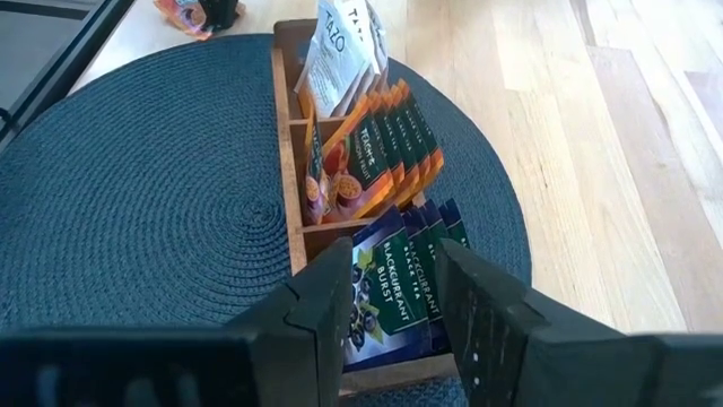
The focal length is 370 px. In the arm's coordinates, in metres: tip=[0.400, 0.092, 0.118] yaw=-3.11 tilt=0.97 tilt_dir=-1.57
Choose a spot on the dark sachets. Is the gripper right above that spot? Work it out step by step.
Dark sachets: at (397, 266)
Where the gripper would land: (379, 330)
Gap right in the picture ≈ 0.008 m
Gap up in the picture ≈ 0.026 m
Picture right, in the arm's axes = (cos(yaw), sin(yaw)) = (cos(-3.11), sin(-3.11)) = (-1.000, -0.032)
Picture up, in the arm's axes = (-sin(yaw), cos(yaw)) = (0.032, -1.000)
Move = gap right × picture right + gap up × picture up = 0.008 × (-1.000, -0.032) + 0.026 × (0.032, -1.000) = (-0.007, -0.026) m
Target = tip + move = (0.400, 0.092) + (-0.007, -0.026) = (0.393, 0.066) m
Length of the move = √((-0.007)² + (-0.026)²) = 0.027 m
Lined up (within 0.02 m)? 0.027 ≥ 0.02, so no
